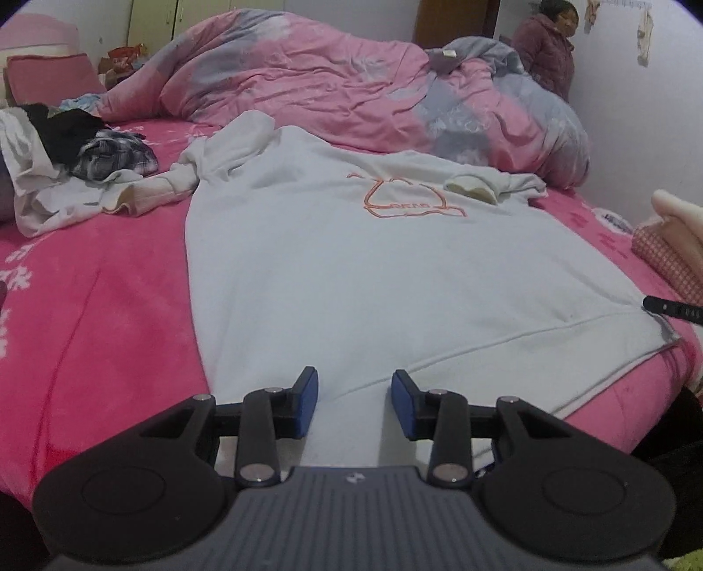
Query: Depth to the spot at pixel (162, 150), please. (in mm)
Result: about 481 millimeters
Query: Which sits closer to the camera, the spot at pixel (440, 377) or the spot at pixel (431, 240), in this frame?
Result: the spot at pixel (440, 377)
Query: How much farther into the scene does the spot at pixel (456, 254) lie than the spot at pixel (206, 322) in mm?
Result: about 120 millimeters
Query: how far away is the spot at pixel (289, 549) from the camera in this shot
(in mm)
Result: about 38 millimeters
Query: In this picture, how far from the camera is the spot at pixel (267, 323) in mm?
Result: about 183 millimeters
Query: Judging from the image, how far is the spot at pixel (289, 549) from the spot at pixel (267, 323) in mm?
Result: about 152 millimeters
